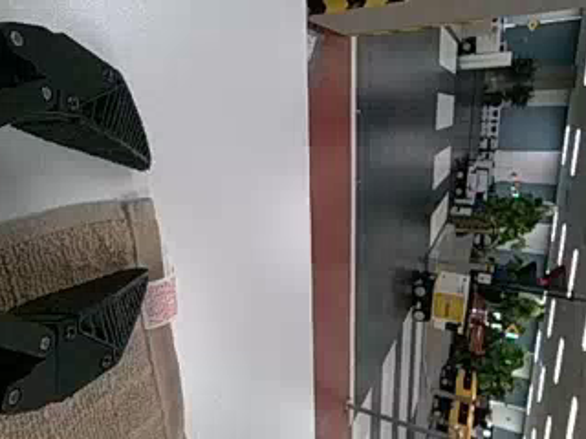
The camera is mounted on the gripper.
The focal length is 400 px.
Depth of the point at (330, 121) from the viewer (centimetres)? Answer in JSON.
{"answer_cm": 249.1}
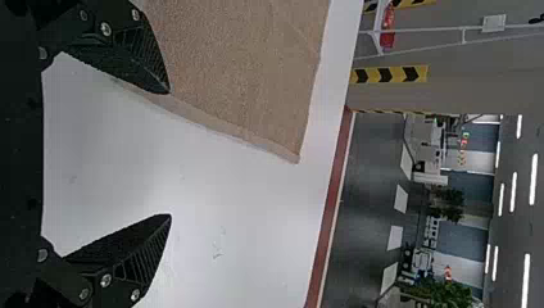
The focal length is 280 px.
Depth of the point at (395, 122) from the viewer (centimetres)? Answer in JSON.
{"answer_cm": 544.8}
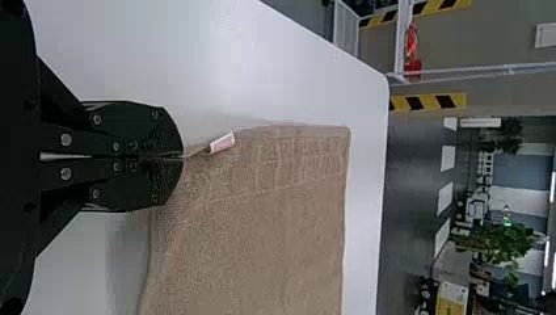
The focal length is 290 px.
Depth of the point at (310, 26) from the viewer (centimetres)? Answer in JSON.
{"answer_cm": 179.3}
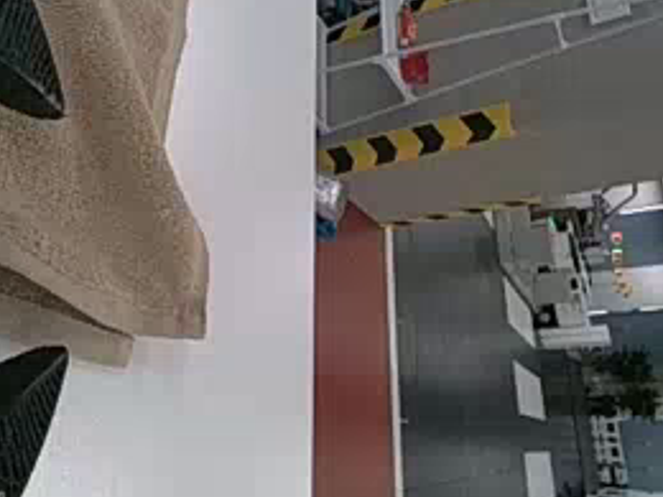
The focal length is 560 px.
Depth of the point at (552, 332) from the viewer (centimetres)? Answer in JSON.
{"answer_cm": 851.9}
